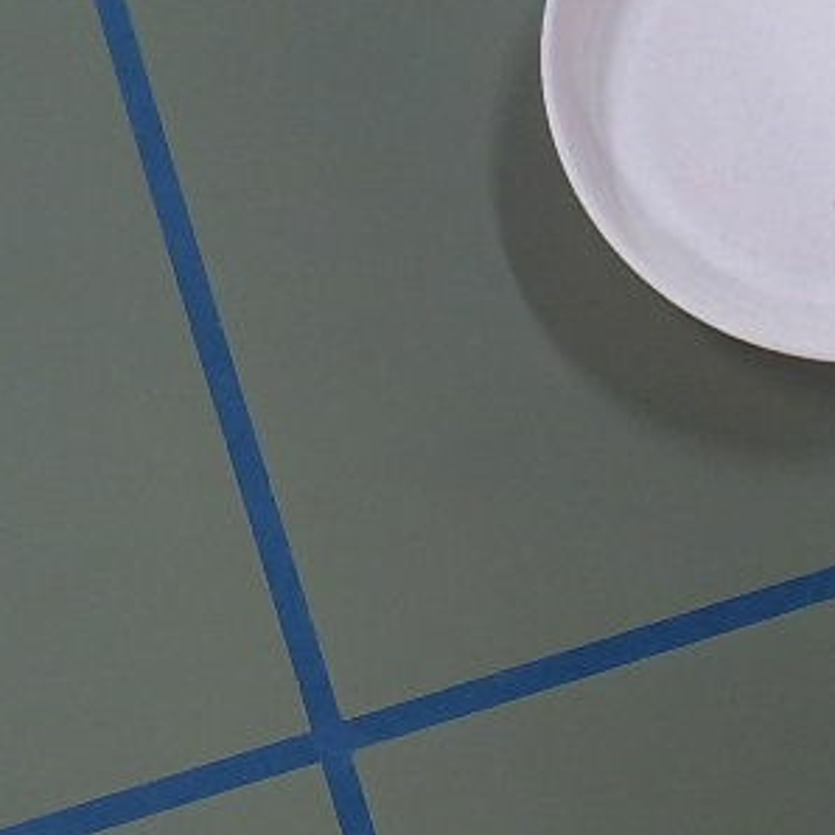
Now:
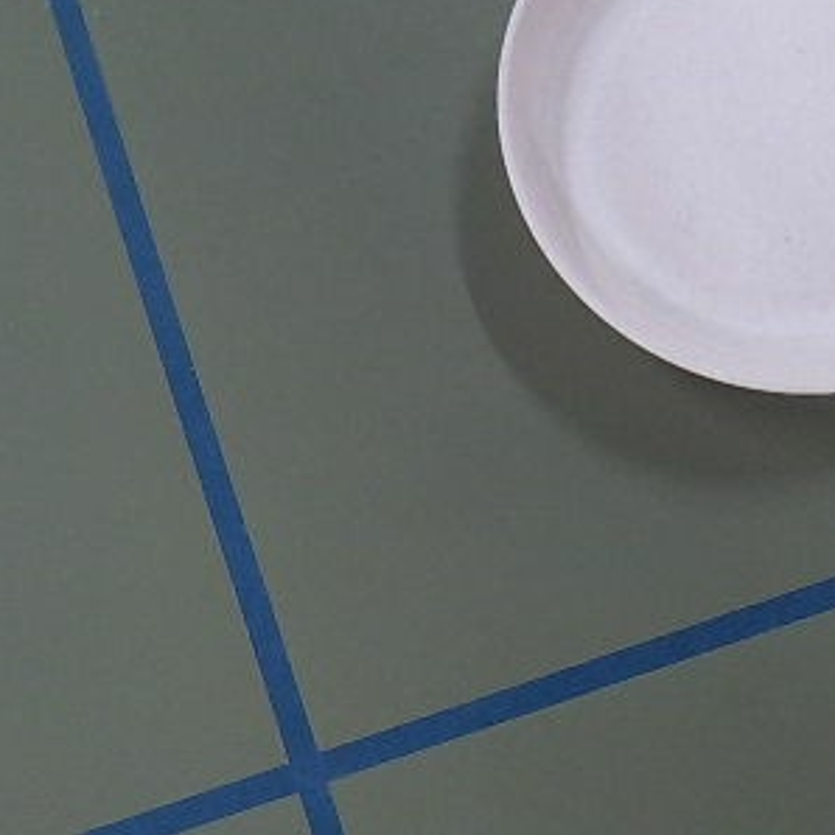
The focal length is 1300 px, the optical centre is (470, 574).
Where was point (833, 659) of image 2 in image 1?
out of view
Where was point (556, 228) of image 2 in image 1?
[597, 186]
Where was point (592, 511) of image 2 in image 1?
[628, 480]
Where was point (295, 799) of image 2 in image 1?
[317, 769]
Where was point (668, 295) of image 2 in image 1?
[710, 259]
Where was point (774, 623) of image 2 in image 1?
[812, 599]
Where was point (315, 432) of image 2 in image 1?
[343, 393]
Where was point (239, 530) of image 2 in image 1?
[264, 492]
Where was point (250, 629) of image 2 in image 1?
[274, 593]
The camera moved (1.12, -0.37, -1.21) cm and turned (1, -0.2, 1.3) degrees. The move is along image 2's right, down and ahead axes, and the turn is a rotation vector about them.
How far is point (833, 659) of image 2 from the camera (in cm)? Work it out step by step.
Match in image 1: out of view, so can't triangulate
Depth by eye ≈ 43.4 cm
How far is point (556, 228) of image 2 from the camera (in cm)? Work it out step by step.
Match in image 1: (597, 186)
Lens distortion: small
Without the rotation = (597, 186) rotated by (-1, 0.2, -1.3) degrees = (592, 208)
Shift in x = 592 - 556 = 36 px
Pixels from centre = 592 - 470 = 122 px
Depth = (focal length × move right - pixels from centre × move ahead) / shift = (1300 × 1.12 - 122 × (-1.21)) / 36 = (1456 - (-147.62)) / 36 = 1603.62 / 36 = 44.5 cm
